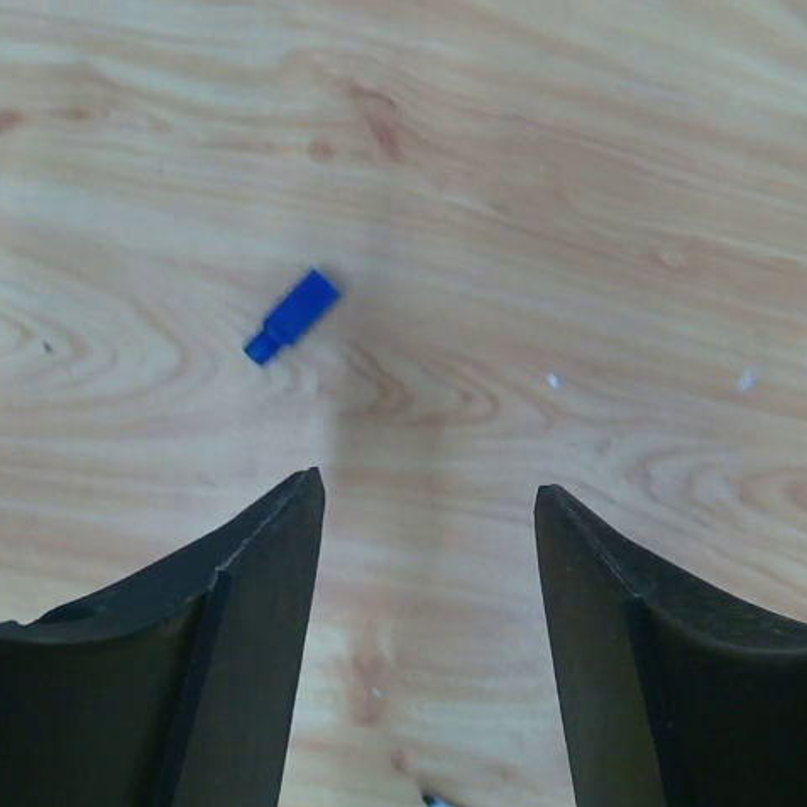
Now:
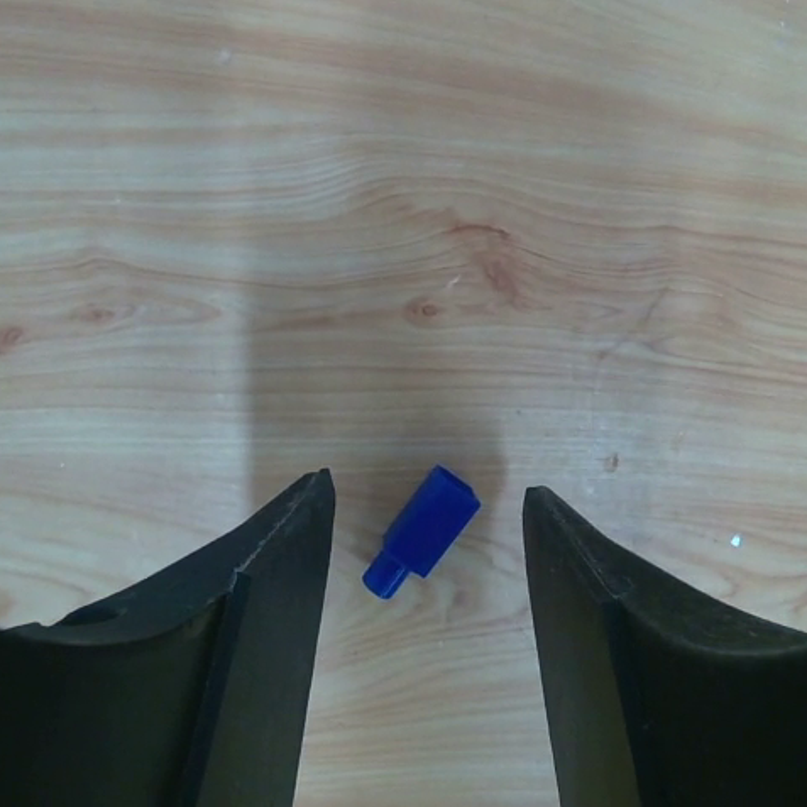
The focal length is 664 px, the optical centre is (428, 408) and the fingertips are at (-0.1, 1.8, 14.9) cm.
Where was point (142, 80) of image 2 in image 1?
out of view
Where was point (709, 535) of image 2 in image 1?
[530, 370]
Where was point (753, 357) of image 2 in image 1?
[578, 230]
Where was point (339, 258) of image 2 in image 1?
[265, 100]
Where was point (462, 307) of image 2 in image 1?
[352, 152]
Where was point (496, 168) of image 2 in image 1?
[391, 52]
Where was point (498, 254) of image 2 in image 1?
[384, 116]
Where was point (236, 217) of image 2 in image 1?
[193, 58]
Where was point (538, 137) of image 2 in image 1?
[426, 35]
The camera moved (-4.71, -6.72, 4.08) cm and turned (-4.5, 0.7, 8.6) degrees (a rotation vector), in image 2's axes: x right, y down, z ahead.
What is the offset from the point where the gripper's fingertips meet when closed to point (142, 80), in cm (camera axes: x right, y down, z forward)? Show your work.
In image 1: out of view, so can't triangulate
Depth ≈ 14.4 cm
Right of the camera = (x - centre x) × depth / focal length = (142 - 428) × 14.4 / 664 = -6.2 cm
Down from the camera = (y - centre y) × depth / focal length = (80 - 408) × 14.4 / 664 = -7.1 cm
From the fingertips = (right, down, depth) - fingertips = (-6.2, -7.1, 14.4) - (-0.1, 1.8, 14.9) = (-6.1, -8.9, -0.5) cm
Between the fingers? no
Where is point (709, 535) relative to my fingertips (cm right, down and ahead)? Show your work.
In image 1: (530, 370)
Lens distortion: small
With the camera's turn undone = (530, 370) rotated by (4.5, -0.7, -8.6) degrees = (512, 303)
Shift in y = 303 - 535 = -232 px
Pixels from centre = 303 - 408 = -105 px
Depth = (focal length × move down - pixels from centre × move ahead) / shift = (664 × (-6.72) - (-105) × 4.08) / (-232) = (-4462.08 - (-428.4)) / (-232) = -4033.68 / (-232) = 17.4 cm
Right of the camera = (x - centre x) × depth / focal length = (709 - 428) × 17.4 / 664 = 7.4 cm
Down from the camera = (y - centre y) × depth / focal length = (535 - 408) × 17.4 / 664 = 3.3 cm
From the fingertips = (right, down, depth) - fingertips = (7.4, 3.3, 17.4) - (-0.1, 1.8, 14.9) = (7.5, 1.5, 2.5) cm
Between the fingers? no
